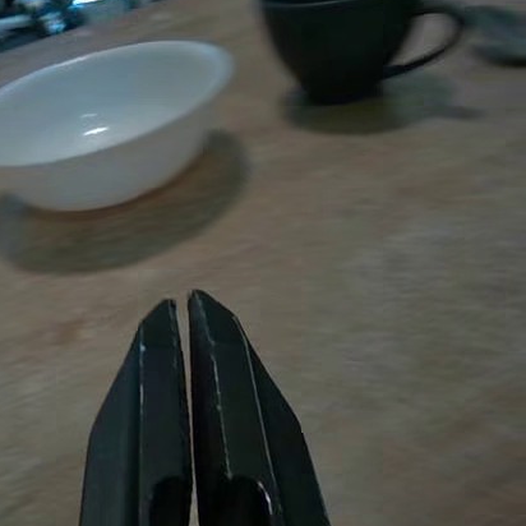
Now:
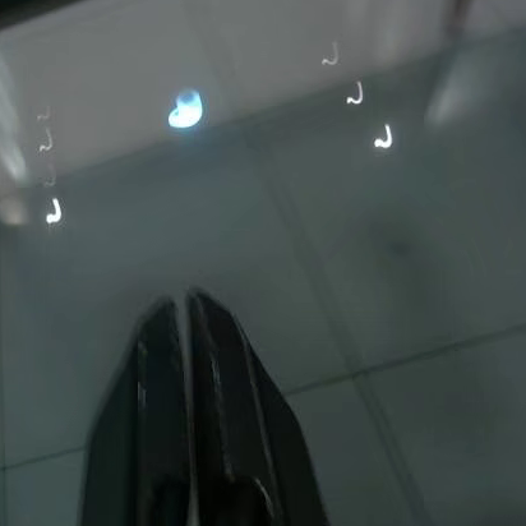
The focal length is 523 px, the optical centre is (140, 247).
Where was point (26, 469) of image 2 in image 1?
out of view
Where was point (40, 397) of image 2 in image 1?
out of view
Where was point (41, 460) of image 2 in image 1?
out of view
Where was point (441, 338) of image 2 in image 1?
out of view
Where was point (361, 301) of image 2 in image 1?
out of view
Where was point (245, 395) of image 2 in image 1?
on the gripper
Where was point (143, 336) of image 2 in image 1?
on the gripper
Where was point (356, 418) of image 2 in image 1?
out of view
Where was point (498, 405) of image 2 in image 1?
out of view
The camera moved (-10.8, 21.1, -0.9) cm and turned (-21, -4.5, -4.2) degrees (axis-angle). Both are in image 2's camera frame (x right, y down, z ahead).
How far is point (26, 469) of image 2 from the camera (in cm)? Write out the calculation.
Match in image 1: out of view, so can't triangulate
Estimated depth: about 82.6 cm
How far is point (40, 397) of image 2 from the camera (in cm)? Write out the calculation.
Match in image 1: out of view, so can't triangulate
Estimated depth: about 87.5 cm
